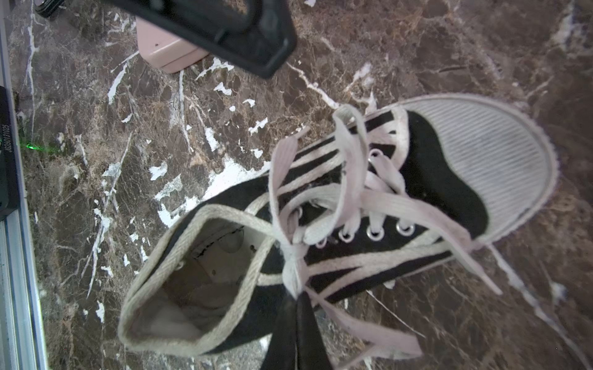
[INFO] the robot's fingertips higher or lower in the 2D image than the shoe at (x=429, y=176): Lower.
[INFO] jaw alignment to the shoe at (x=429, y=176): Right by 7.3 cm and up by 4.1 cm.
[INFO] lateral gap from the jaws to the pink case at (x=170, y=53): Left by 11.8 cm.
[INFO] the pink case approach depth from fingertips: 17.0 cm.
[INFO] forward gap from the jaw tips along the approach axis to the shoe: 4.0 cm.
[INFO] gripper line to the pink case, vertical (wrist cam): Up by 10.5 cm.
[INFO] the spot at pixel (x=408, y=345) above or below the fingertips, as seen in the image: Below.
